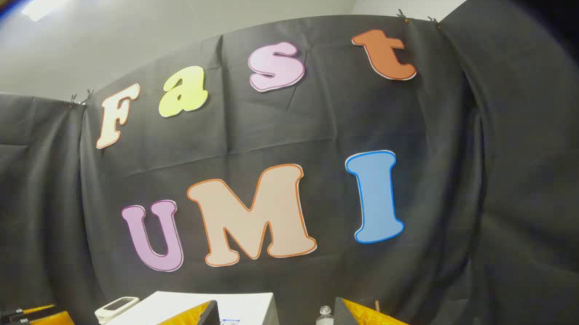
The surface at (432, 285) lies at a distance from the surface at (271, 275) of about 58.6 cm.
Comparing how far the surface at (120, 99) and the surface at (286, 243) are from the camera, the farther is the surface at (120, 99).
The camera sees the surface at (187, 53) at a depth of 81.0 cm.
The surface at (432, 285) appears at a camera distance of 62.0 cm.
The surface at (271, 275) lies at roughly 65.7 cm from the camera.
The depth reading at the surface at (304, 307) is 64.4 cm.
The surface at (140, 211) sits 72.4 cm from the camera.
